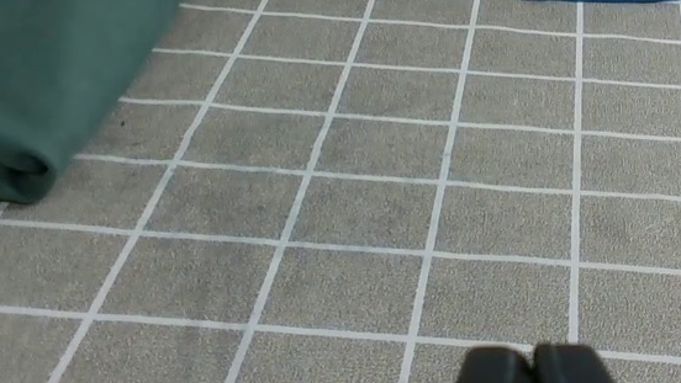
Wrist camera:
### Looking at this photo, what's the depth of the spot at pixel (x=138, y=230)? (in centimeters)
36.4

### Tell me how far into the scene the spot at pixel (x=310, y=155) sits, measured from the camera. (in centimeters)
39.6

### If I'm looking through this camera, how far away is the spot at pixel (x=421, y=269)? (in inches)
13.6

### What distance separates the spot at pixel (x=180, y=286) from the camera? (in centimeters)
34.2

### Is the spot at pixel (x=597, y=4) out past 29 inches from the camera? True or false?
False

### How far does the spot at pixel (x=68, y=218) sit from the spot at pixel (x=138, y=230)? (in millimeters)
24

